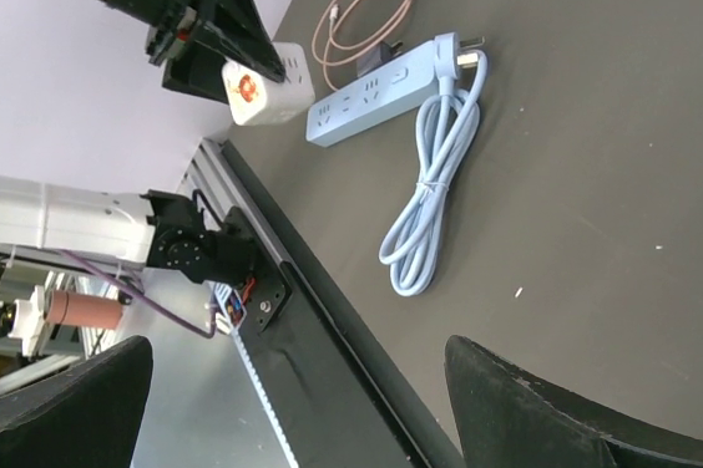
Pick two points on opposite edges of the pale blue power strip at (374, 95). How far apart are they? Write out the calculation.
Physical size ≈ 5.0 cm
Opposite edges: (364, 76), (387, 120)
Size in pixels = √((387 - 364)² + (120 - 76)²) = 50 px
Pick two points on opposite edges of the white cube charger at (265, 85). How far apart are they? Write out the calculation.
Physical size ≈ 7.5 cm
Opposite edges: (227, 95), (309, 75)
Size in pixels = √((309 - 227)² + (95 - 75)²) = 84 px
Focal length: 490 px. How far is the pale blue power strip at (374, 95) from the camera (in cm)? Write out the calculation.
Depth = focal length × physical size / size in pixels = 490 × 5.0 / 50 = 49.0 cm
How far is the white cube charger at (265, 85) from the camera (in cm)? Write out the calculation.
Depth = focal length × physical size / size in pixels = 490 × 7.5 / 84 = 43.8 cm
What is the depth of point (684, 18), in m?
0.299
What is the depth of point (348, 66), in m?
0.551
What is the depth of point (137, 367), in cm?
13.5
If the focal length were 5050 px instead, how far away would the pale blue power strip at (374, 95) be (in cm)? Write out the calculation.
Depth = focal length × physical size / size in pixels = 5050 × 5.0 / 50 = 505.0 cm
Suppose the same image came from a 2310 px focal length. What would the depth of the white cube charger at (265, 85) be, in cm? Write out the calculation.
Depth = focal length × physical size / size in pixels = 2310 × 7.5 / 84 = 206.2 cm
